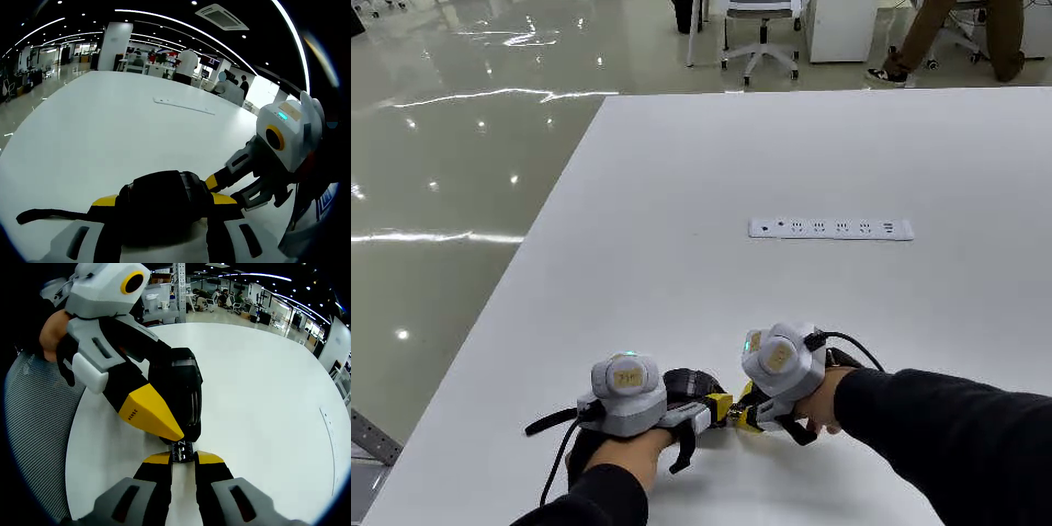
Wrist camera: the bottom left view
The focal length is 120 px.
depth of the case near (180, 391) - 8.5 cm
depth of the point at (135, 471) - 11.1 cm
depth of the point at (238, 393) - 17.2 cm
